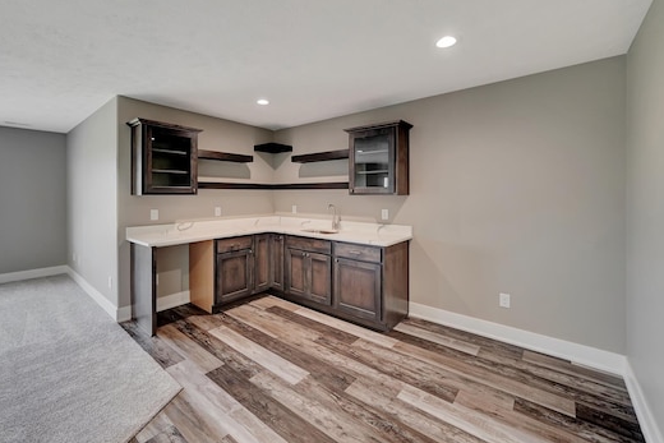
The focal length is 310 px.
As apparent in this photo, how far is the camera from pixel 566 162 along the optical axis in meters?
2.74

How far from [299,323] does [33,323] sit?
2913 mm

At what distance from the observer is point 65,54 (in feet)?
7.15

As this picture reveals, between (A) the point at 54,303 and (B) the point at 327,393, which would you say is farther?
(A) the point at 54,303

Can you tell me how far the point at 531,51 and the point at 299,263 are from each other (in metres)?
3.05

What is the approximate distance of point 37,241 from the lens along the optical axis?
15.9ft

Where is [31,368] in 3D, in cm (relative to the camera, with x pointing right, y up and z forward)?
(-248, -120, 242)

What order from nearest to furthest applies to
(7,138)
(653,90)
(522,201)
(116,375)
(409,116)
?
(653,90), (116,375), (522,201), (409,116), (7,138)

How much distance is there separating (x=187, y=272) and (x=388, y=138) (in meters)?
3.00

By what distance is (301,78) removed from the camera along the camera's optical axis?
9.20ft

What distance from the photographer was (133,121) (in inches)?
122

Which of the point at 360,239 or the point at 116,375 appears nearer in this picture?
the point at 116,375

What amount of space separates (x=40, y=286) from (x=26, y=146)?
2.30 metres

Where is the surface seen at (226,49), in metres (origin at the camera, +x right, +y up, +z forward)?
(-0.80, 1.30, 2.20)

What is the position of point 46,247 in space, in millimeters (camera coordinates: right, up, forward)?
(-4891, -427, 4940)

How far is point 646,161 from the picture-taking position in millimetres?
2030

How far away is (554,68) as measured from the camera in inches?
107

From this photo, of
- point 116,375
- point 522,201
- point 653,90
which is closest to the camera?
point 653,90

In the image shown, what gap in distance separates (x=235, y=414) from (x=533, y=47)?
3325 millimetres

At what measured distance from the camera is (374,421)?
2.01 meters

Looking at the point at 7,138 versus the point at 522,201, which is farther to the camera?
the point at 7,138

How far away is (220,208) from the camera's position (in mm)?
4193

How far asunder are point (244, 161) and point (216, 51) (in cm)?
222
